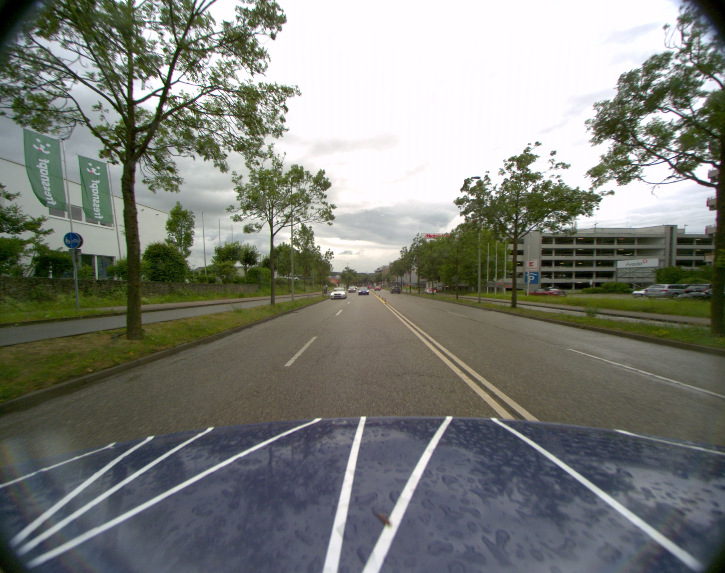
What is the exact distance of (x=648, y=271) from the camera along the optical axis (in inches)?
1842

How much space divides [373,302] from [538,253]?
5817 centimetres

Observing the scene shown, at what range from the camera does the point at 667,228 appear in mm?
66080

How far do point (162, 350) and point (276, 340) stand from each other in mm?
2880

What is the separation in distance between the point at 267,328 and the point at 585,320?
13.9 metres

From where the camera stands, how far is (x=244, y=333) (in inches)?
380

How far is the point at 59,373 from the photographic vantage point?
449 cm

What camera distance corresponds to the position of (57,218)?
19.9 metres

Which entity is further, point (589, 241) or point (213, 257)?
point (589, 241)

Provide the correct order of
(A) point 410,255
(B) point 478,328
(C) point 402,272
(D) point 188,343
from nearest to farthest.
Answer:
(D) point 188,343 → (B) point 478,328 → (A) point 410,255 → (C) point 402,272

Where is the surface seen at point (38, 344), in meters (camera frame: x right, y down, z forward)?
(-7.42, 1.25, 5.81)

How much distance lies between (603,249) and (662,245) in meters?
14.8

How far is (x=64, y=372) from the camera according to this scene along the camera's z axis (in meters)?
4.54

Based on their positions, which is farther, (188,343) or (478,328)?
(478,328)

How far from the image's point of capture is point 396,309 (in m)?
17.6

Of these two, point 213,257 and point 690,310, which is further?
point 213,257

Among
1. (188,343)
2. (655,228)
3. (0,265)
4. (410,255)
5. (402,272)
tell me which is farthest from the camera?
(655,228)

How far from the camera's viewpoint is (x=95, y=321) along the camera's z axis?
9.43 metres

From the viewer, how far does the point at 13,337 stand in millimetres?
6542

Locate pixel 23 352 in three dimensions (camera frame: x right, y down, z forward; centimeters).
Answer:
(-636, 118, 476)

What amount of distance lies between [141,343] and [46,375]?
2121 mm

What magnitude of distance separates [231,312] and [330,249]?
76.5ft

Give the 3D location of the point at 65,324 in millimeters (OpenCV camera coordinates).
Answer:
(-10078, 1176, 8609)
